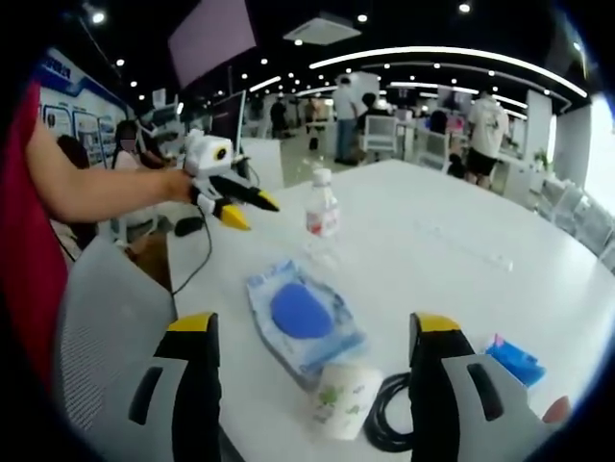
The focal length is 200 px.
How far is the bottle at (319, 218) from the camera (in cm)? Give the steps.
True size ≈ 5.5 cm
Opposite edges: (307, 218), (338, 218)
Size in pixels = 338 - 307 = 31 px
Depth = focal length · true size / size in pixels = 200 · 5.5 / 31 = 35.5 cm
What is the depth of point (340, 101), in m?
3.090
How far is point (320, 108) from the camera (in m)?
4.647
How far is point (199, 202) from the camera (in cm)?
27.4
